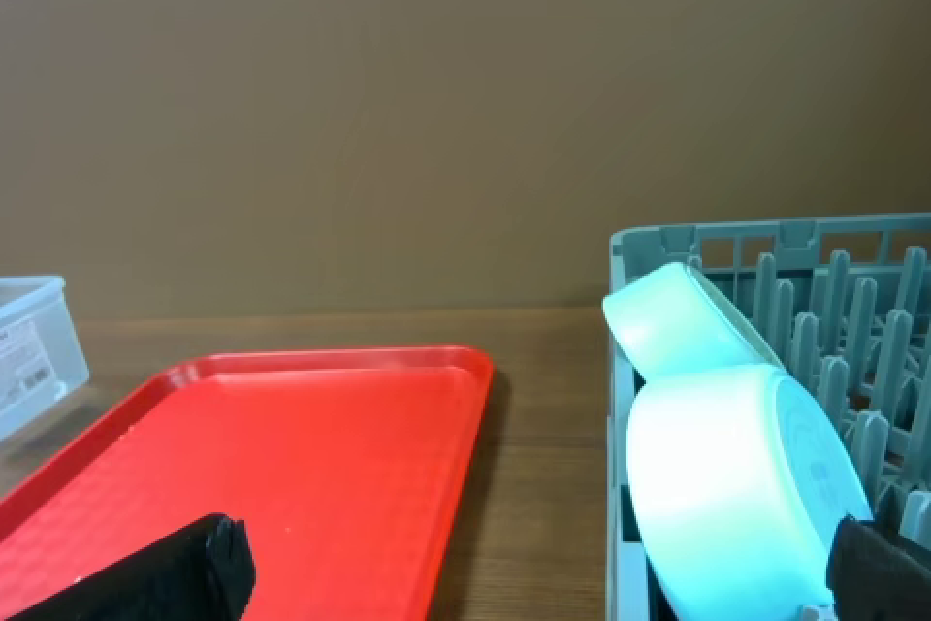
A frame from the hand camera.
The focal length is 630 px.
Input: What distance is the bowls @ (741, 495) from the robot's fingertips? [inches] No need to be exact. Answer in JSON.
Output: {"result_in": 5}
